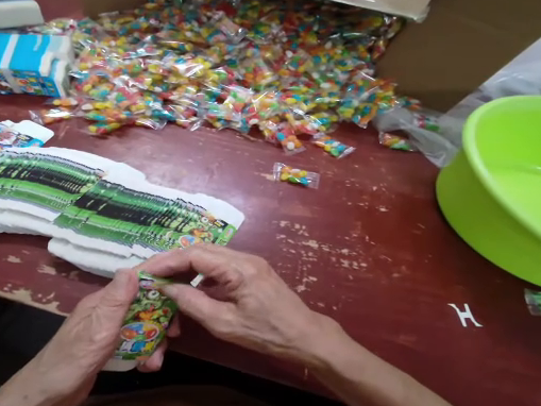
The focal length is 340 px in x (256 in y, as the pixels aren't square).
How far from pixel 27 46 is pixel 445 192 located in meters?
0.658

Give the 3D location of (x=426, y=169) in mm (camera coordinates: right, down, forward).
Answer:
(236, -73, 556)

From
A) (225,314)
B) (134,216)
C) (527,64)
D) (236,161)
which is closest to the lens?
(225,314)

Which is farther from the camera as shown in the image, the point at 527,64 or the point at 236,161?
the point at 527,64

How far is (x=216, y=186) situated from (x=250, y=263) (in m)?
0.204

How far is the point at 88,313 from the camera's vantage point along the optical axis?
230mm

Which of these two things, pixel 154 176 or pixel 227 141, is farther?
pixel 227 141

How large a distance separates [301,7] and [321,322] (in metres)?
0.621

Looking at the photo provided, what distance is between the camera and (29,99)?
0.430 metres

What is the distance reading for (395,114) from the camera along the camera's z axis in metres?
0.557

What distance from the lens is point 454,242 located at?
19.27 inches

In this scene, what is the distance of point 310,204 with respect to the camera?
17.87 inches

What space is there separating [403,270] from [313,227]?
12.0cm

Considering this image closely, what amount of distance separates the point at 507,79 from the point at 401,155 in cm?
21.2

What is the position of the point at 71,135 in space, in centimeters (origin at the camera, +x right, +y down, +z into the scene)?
(-27.4, -12.2, 41.6)

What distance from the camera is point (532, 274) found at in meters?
0.475

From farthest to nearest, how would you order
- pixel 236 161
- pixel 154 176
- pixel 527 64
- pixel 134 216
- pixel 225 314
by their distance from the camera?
pixel 527 64 → pixel 236 161 → pixel 154 176 → pixel 134 216 → pixel 225 314

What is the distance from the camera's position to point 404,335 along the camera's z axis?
0.394 m

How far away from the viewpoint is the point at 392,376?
0.854ft

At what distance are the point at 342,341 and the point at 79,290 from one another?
0.815 feet

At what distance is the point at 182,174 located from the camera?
428 millimetres

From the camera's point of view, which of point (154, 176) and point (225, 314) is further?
point (154, 176)

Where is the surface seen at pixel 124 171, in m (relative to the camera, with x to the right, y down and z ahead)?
(-0.179, -0.051, 0.385)
